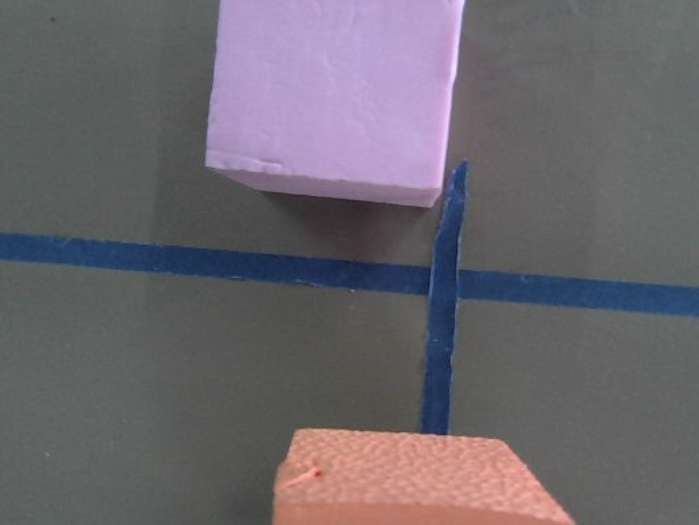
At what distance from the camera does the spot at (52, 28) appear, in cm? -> 22.2 centimetres
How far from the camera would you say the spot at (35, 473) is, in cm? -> 22.2 centimetres
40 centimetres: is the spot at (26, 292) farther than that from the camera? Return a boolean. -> false
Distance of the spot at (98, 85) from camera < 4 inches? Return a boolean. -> false
